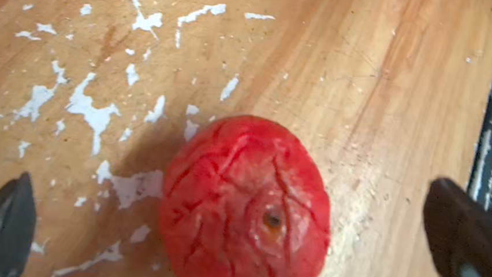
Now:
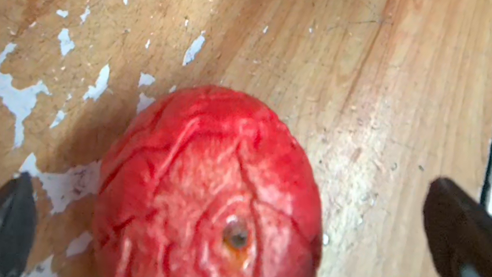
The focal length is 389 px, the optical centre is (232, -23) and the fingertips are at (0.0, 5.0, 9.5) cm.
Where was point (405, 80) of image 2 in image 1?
[397, 127]
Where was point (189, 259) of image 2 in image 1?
[241, 230]
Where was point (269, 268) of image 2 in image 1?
[295, 242]
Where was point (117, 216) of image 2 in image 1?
[191, 199]
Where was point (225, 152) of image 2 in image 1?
[266, 160]
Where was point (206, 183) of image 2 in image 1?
[254, 179]
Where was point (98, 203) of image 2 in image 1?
[171, 193]
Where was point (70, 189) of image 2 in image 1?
[133, 190]
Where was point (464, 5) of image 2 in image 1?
[449, 67]
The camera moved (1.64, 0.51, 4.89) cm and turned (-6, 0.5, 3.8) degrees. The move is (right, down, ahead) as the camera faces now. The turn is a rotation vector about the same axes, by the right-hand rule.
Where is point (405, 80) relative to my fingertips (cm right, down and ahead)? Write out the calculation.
Match in image 1: (397, 127)
Lens distortion: small
With the camera's turn undone = (397, 127) rotated by (6, -0.5, -3.8) degrees = (396, 71)
Disparity in x = 396 - 405 = -9 px, too small to triangulate
Depth ~ 18.5 cm
Right of the camera ~ 8.2 cm
Down from the camera ~ 4.6 cm
Offset = (right, down, depth) - fingertips = (8.2, 4.6, 18.5) - (0.0, 5.0, 9.5) = (8.2, -0.4, 9.0) cm
Between the fingers? no
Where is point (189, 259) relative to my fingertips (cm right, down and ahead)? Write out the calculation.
Match in image 1: (241, 230)
Lens distortion: small
With the camera's turn undone = (241, 230) rotated by (6, -0.5, -3.8) degrees = (252, 175)
Disparity in y = 175 - 259 = -84 px
Pixels from centre = 175 - (-23) = 198 px
Depth = (focal length * move down - pixels from centre * move ahead) / disparity = (389 * 0.51 - 198 * 4.89) / (-84) = (198.39 - 968.22) / (-84) = -769.83 / (-84) = 9.2 cm
Right of the camera ~ -1.0 cm
Down from the camera ~ 6.2 cm
Offset = (right, down, depth) - fingertips = (-1.0, 6.2, 9.2) - (0.0, 5.0, 9.5) = (-1.0, 1.2, -0.3) cm
Between the fingers? yes
